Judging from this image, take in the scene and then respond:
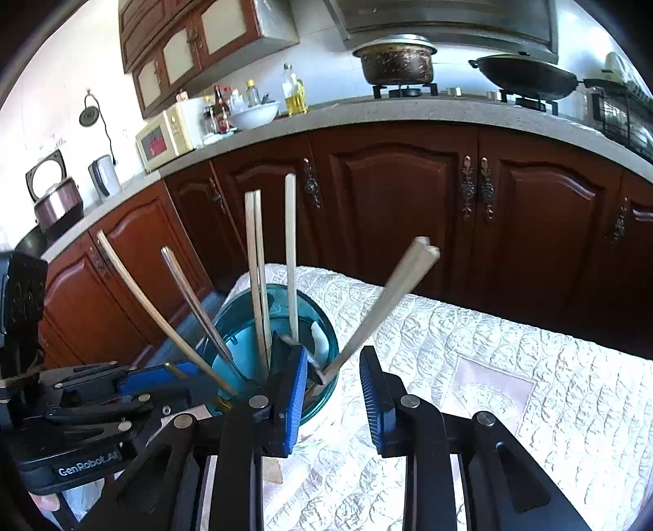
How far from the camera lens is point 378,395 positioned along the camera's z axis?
8.1 centimetres

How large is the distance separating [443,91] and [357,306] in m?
0.947

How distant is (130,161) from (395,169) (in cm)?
152.8

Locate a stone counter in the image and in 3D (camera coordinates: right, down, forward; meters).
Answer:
(367, 114), at (0.081, -0.368, 0.431)

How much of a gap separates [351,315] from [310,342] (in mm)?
113

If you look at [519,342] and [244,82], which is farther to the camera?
[244,82]

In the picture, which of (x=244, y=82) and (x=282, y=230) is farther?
(x=244, y=82)

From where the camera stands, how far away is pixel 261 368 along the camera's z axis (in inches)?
8.91

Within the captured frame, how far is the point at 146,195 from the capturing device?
81.7 cm

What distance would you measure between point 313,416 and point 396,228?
0.554m

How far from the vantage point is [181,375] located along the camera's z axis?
0.478ft

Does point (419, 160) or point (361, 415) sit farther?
point (419, 160)

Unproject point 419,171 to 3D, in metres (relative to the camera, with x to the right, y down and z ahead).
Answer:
(0.202, -0.265, 0.491)

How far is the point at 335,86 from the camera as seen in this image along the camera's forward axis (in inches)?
33.07

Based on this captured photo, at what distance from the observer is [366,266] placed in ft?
2.449

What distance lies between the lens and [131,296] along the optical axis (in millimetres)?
855

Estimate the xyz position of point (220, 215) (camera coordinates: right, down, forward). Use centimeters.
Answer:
(-41.0, -28.3, 86.0)

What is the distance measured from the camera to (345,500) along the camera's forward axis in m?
0.177
